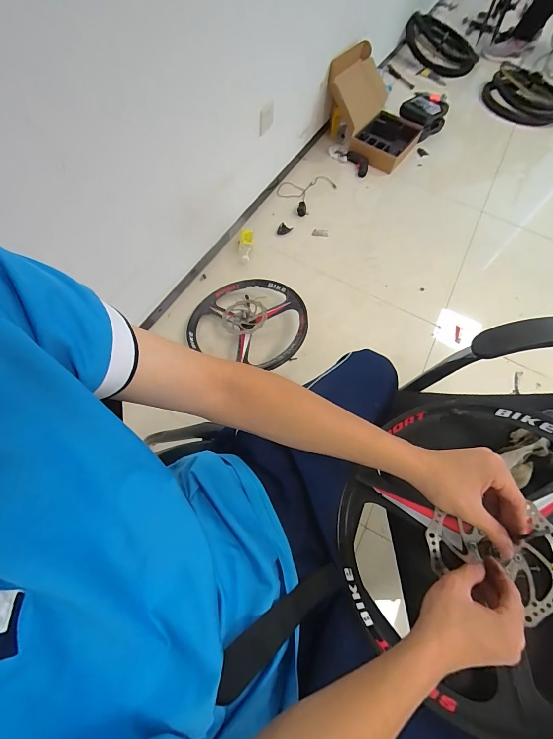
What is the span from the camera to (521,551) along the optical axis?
409mm

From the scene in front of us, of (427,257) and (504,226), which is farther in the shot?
(504,226)

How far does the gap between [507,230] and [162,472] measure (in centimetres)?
196.1

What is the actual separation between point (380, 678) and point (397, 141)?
2.205 metres

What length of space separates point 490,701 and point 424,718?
0.283ft

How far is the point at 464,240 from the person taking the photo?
5.151ft

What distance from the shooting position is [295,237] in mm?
1453

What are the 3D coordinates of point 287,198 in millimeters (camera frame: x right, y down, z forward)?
(50, -812, 1561)

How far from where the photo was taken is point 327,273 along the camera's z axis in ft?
4.502

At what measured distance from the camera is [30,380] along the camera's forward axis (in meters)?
0.206

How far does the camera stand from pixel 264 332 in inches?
48.09

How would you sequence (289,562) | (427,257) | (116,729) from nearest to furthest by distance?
(116,729), (289,562), (427,257)

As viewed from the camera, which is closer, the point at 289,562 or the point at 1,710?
the point at 1,710

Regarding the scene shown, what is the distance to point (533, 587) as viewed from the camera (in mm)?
396

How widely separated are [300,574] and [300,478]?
115 millimetres

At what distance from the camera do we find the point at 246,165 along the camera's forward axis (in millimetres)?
1351

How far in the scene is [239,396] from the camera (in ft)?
1.144

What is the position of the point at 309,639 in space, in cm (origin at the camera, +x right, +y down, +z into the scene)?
(4.0, 32.8, 40.0)

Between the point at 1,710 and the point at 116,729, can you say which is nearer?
the point at 1,710

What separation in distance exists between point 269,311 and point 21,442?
973 millimetres

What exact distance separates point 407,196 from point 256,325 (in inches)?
45.72

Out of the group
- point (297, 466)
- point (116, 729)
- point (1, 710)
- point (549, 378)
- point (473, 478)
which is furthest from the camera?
point (549, 378)

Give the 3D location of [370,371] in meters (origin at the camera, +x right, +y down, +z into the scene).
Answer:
(0.189, 0.004, 0.665)
